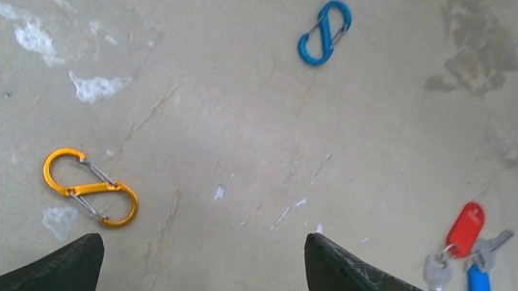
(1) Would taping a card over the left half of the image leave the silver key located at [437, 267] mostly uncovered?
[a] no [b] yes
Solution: b
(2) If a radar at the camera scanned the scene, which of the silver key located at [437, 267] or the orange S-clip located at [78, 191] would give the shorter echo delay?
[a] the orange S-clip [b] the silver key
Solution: a
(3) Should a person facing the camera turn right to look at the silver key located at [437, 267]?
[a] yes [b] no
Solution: b
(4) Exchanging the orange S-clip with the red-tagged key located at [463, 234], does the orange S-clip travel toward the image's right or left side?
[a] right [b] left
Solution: a
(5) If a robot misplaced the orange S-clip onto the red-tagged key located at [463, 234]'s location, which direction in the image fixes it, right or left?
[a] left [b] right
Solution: a
